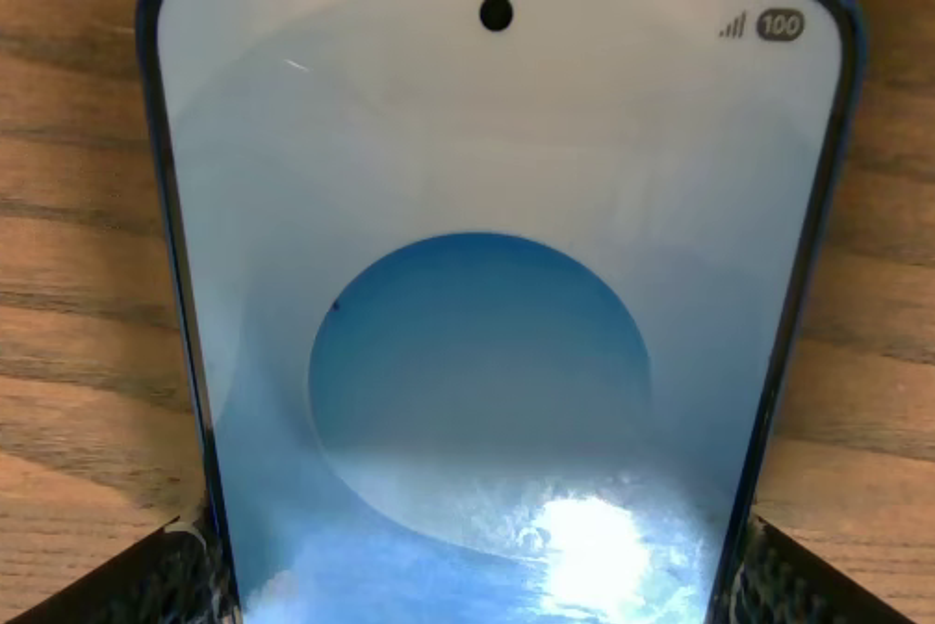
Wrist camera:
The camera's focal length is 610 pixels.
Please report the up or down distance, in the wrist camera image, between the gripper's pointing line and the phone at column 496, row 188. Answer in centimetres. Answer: Up 5.7 cm
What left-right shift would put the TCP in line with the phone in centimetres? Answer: Right 0.3 cm
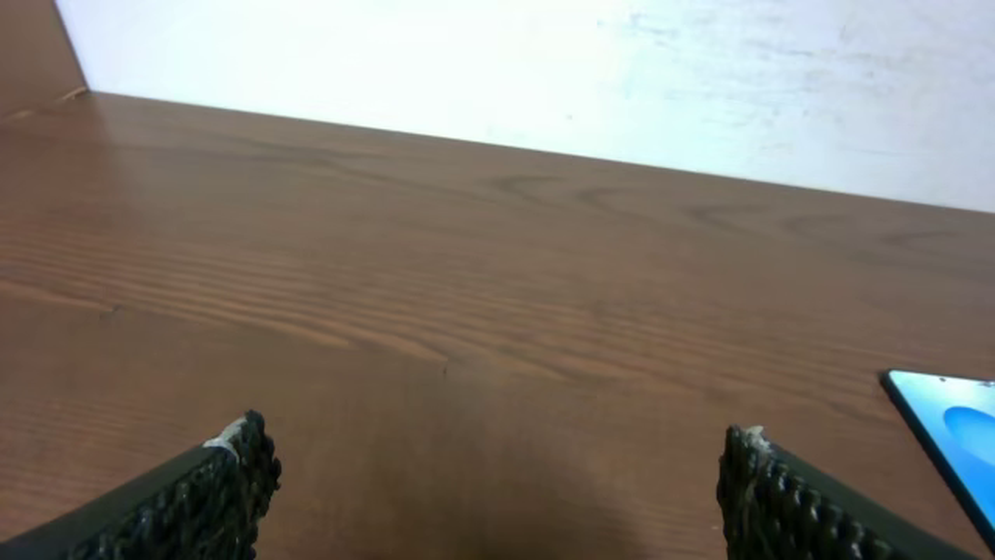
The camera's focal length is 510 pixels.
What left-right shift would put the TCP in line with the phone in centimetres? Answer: Right 27.6 cm
